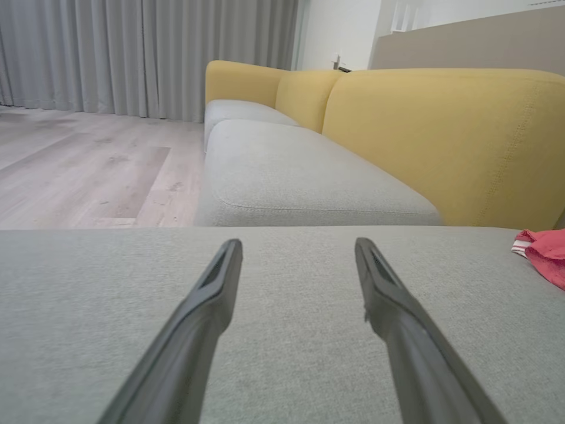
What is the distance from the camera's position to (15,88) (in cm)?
288.2

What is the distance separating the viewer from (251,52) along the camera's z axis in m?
3.215

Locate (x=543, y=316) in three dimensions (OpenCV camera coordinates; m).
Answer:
(0.252, 0.101, 0.252)

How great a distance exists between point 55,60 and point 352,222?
362.1cm

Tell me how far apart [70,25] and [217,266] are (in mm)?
3821

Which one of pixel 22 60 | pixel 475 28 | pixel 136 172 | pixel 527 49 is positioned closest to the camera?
pixel 527 49

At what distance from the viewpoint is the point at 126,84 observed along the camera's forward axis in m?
3.094

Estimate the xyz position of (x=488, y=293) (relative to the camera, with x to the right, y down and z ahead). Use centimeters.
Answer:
(21.0, 8.3, 27.6)

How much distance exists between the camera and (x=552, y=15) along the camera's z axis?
752 millimetres

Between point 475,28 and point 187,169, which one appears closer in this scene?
point 475,28

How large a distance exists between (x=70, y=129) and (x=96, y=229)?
2.530 m

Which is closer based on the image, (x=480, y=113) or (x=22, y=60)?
(x=480, y=113)

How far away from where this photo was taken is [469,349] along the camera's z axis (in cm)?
20.6

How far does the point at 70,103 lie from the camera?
3052 millimetres

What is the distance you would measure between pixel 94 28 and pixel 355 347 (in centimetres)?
374.9

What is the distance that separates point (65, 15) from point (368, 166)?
3.456m

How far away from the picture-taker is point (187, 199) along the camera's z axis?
4.420 ft

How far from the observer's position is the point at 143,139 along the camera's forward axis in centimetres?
231.8

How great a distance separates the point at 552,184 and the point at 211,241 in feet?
2.583

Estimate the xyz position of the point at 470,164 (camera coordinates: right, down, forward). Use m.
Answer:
(0.454, -0.116, 0.670)

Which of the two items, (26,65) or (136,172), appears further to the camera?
(26,65)

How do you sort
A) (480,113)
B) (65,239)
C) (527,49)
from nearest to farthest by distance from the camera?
(65,239), (480,113), (527,49)

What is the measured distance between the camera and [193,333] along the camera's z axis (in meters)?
0.069
